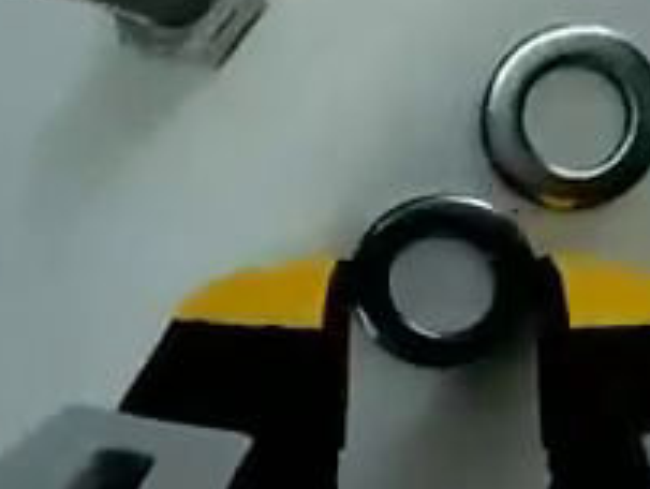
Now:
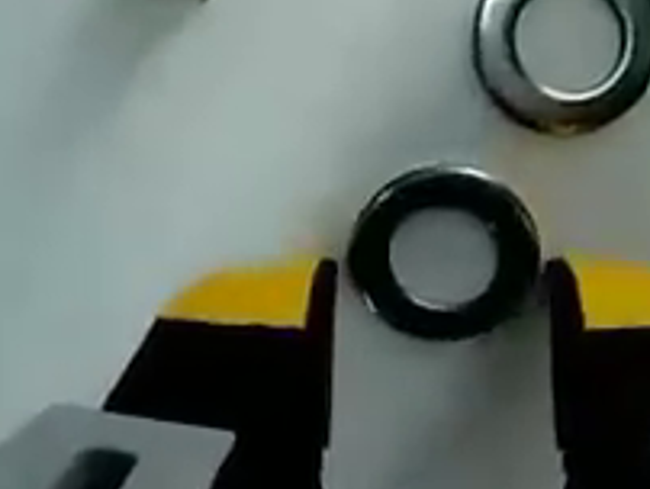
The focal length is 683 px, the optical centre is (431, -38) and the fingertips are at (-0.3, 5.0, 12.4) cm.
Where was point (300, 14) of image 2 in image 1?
[314, 82]
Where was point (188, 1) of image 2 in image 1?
[204, 66]
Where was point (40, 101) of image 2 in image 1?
[49, 150]
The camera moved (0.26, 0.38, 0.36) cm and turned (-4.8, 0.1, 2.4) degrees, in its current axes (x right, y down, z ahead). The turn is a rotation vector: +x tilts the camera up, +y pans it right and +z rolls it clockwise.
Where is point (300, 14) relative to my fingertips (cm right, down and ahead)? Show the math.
Same point in image 1: (314, 82)
Lens distortion: small
Without the rotation = (314, 82) rotated by (4.8, -0.1, -2.4) degrees = (318, 29)
Disparity in x = 318 - 300 = 18 px
Pixels from centre = 318 - 431 = -113 px
Depth = (focal length · move right - pixels from centre · move ahead) / disparity = (683 · 0.26 - (-113) · 0.36) / 18 = (177.58 - (-40.68)) / 18 = 218.26 / 18 = 12.1 cm
Right of the camera = (x - centre x) · depth / focal length = (300 - 431) · 12.1 / 683 = -2.3 cm
Down from the camera = (y - centre y) · depth / focal length = (14 - (-38)) · 12.1 / 683 = 0.9 cm
Offset = (right, down, depth) - fingertips = (-2.3, 0.9, 12.1) - (-0.3, 5.0, 12.4) = (-2.0, -4.1, -0.3) cm
Would the fingertips close on that exact spot? no
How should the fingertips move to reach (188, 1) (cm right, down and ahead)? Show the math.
Same point in image 1: (204, 66)
Lens distortion: small
Without the rotation = (204, 66) rotated by (4.8, -0.1, -2.4) degrees = (208, 17)
Disparity in x = 208 - 188 = 20 px
Pixels from centre = 208 - 431 = -223 px
Depth = (focal length · move right - pixels from centre · move ahead) / disparity = (683 · 0.26 - (-223) · 0.36) / 20 = (177.58 - (-80.28)) / 20 = 257.86 / 20 = 12.9 cm
Right of the camera ≈ -4.8 cm
Down from the camera ≈ 0.8 cm
Offset = (right, down, depth) - fingertips = (-4.8, 0.8, 12.9) - (-0.3, 5.0, 12.4) = (-4.5, -4.2, 0.5) cm
Would the fingertips close on that exact spot? no
